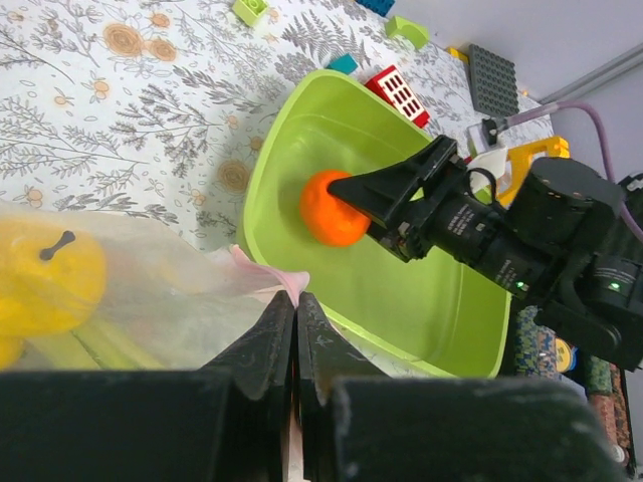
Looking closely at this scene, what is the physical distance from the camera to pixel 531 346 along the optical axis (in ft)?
1.99

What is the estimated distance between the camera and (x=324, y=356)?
87mm

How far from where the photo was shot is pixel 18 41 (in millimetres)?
381

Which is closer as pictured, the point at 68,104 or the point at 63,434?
the point at 63,434

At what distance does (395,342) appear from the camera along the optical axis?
52.3 centimetres

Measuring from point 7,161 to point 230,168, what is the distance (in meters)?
0.20

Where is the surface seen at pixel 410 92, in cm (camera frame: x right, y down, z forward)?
(13.0, -21.8, 64.2)

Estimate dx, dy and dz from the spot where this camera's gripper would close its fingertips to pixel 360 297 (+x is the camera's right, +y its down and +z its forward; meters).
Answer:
(0.054, 0.047, 0.364)

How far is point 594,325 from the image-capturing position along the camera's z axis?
0.33 m

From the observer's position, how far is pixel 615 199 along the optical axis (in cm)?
31.8

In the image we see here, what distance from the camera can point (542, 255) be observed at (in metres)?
0.37

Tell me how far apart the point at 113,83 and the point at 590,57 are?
893mm

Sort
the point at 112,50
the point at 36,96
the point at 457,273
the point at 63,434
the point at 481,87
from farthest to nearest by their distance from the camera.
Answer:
the point at 481,87, the point at 457,273, the point at 112,50, the point at 36,96, the point at 63,434

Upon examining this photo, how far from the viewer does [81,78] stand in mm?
405

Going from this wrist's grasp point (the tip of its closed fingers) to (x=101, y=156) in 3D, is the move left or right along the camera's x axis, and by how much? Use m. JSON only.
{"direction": "left", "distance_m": 0.197}

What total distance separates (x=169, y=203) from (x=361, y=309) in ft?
0.81

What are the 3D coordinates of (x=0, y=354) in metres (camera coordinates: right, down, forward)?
(-0.220, 0.078, 0.282)

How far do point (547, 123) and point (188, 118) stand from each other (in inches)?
31.93

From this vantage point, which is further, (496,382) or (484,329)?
(484,329)

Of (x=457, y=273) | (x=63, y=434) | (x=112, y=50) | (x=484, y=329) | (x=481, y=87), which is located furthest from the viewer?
(x=481, y=87)

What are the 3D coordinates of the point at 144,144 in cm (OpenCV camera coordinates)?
(-17.7, -9.6, 42.1)

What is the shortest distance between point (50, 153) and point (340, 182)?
267 mm

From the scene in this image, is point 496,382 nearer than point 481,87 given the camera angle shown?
Yes

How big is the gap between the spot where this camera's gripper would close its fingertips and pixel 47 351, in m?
0.24

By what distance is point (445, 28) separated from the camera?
79.4cm

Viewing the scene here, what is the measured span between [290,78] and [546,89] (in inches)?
26.84

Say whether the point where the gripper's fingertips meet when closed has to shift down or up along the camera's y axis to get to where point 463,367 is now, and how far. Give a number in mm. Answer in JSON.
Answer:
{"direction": "down", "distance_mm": 131}
